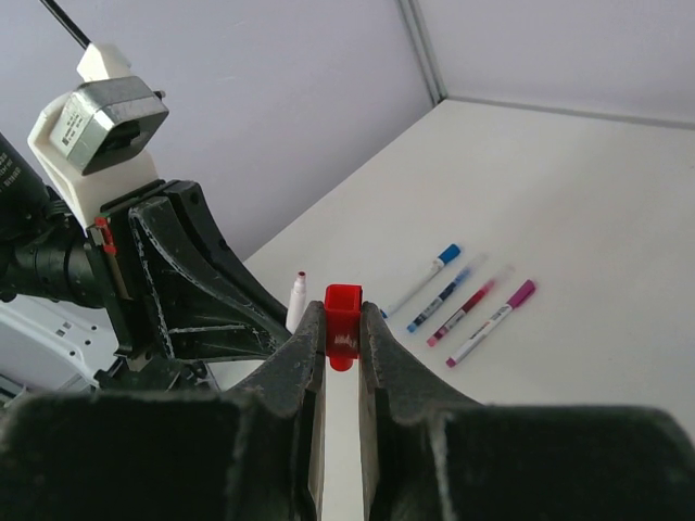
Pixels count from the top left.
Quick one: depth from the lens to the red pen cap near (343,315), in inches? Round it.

5 inches

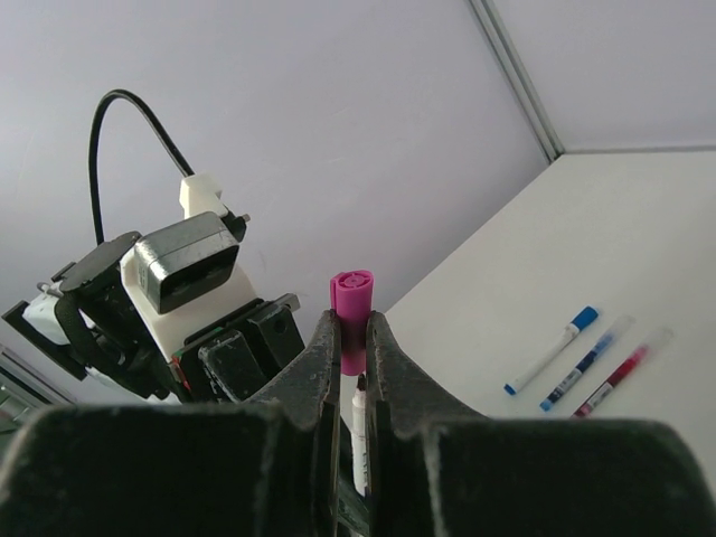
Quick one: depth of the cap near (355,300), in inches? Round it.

5 inches

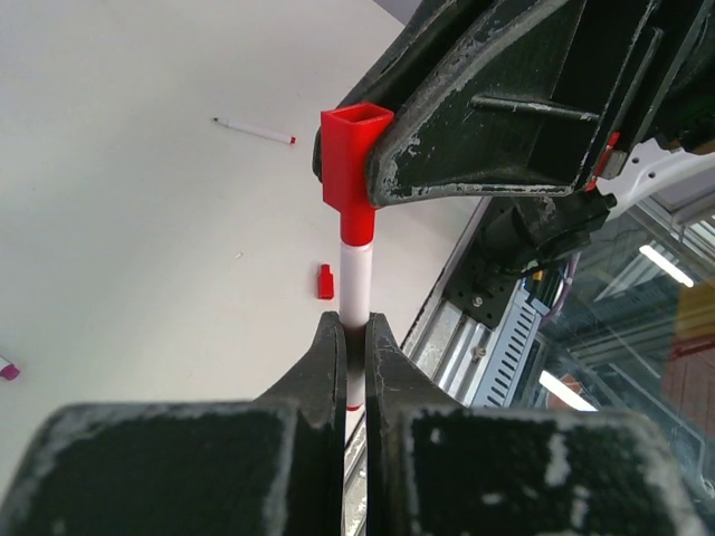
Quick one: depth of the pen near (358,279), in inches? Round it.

5 inches

